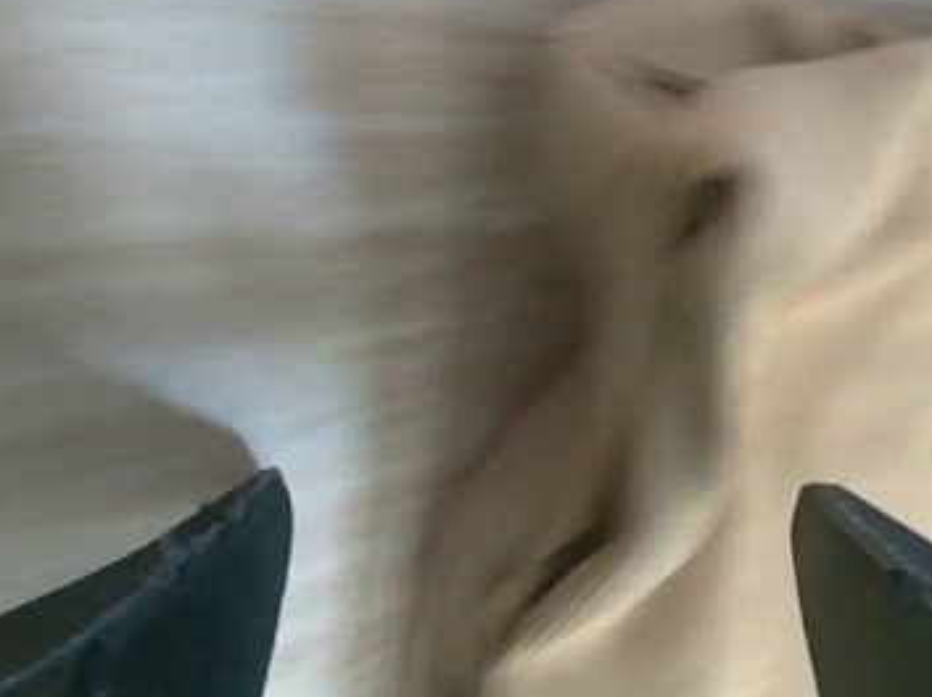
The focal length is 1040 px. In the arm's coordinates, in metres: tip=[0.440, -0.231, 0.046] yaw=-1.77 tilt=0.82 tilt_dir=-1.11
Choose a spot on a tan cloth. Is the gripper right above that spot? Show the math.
Tan cloth: pixel (825, 220)
Spot straight below the gripper: (432, 425)
Offset right in the picture ≈ 0.049 m
Offset up in the picture ≈ 0.034 m
Picture right, in the arm's axes = (cos(yaw), sin(yaw)) = (cos(-1.77), sin(-1.77)) = (-0.198, -0.980)
Picture up, in the arm's axes = (-sin(yaw), cos(yaw)) = (0.980, -0.198)
Move = offset right · picture right + offset up · picture up = 0.049 · (-0.198, -0.980) + 0.034 · (0.980, -0.198) = (0.024, -0.055) m
New position = tip + move = (0.440, -0.231) + (0.024, -0.055) = (0.464, -0.286) m
Distance to move = √(0.024² + (-0.055)²) = 0.060 m
Lined up (within 0.02 m)? 0.060 ≥ 0.02, so no
